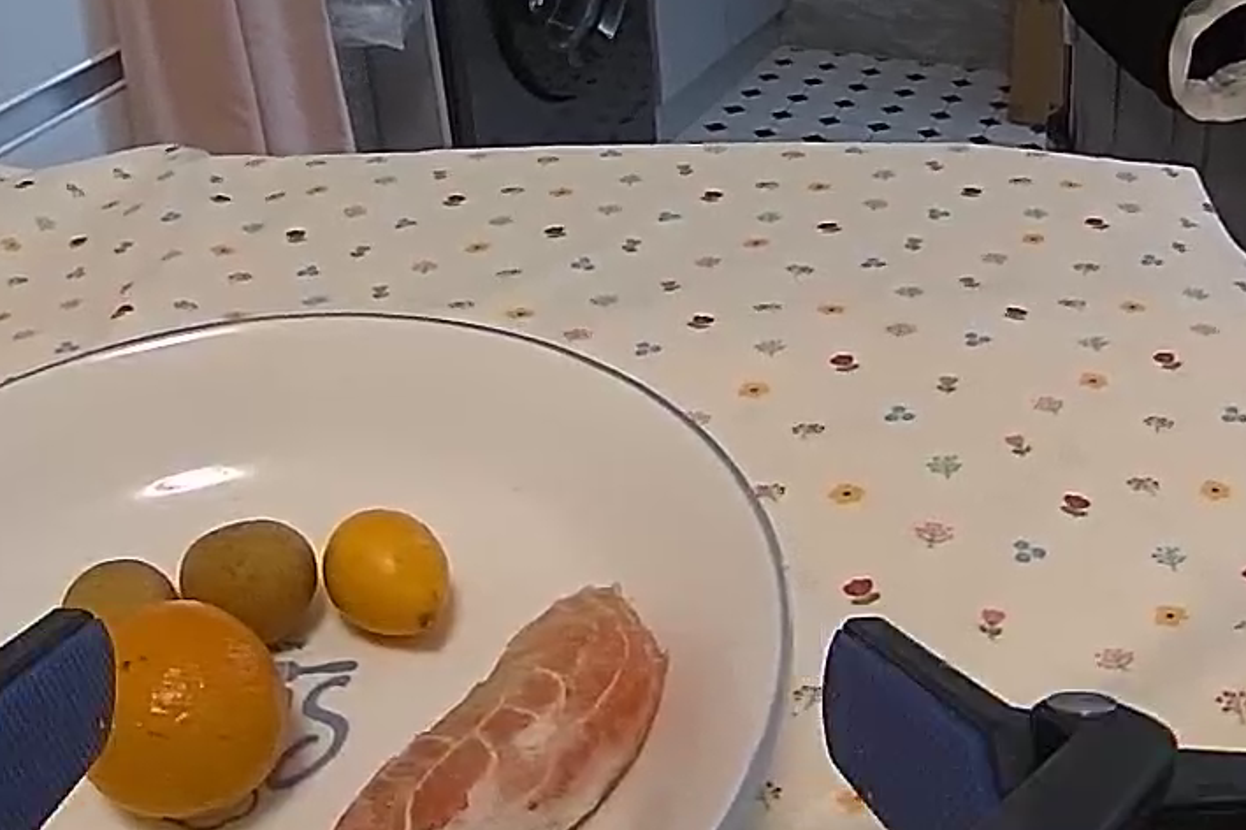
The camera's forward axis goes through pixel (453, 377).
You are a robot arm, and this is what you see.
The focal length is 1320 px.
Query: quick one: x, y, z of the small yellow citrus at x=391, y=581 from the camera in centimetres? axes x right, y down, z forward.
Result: -1.4, 5.0, 24.6
